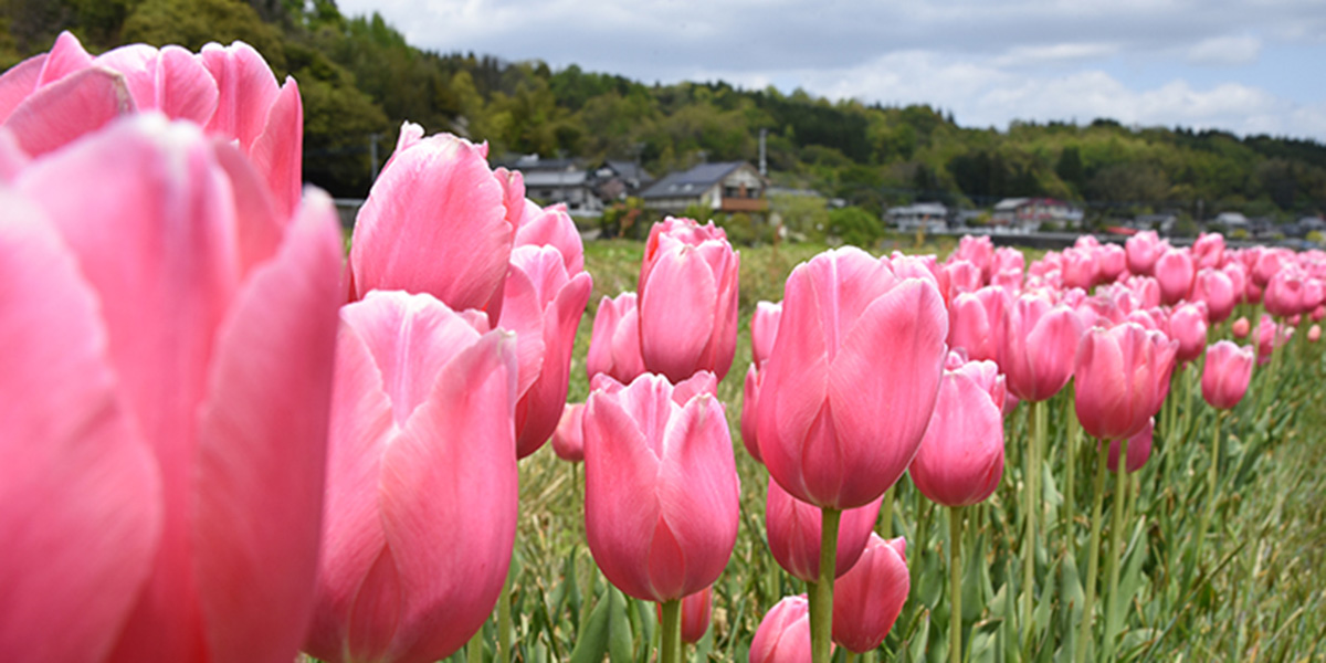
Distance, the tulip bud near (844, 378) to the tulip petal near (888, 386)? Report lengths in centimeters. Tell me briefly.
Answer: Approximately 1.3 centimeters.
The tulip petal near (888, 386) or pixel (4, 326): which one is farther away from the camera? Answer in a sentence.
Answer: I think the tulip petal near (888, 386).
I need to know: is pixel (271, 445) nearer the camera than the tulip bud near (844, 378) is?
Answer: yes
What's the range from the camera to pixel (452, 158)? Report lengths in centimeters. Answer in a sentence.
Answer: It's 30.6 centimeters away.
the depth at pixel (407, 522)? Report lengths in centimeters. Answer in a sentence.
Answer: The camera is 24.4 centimeters from pixel (407, 522).
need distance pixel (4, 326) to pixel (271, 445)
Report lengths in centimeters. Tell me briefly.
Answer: Around 4.4 centimeters.
